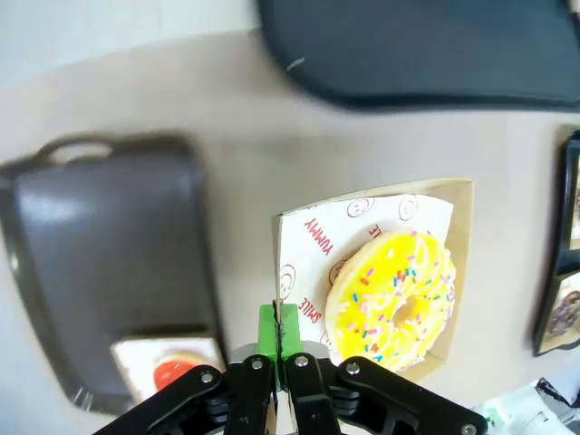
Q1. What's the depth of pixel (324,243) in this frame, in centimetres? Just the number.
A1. 15.8

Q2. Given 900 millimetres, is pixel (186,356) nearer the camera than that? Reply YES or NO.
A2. YES

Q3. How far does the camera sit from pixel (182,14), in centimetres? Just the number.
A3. 28.5

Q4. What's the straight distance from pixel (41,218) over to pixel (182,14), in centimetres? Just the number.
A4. 29.1

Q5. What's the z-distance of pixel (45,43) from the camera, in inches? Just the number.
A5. 10.7

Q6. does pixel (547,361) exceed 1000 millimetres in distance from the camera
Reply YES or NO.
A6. NO

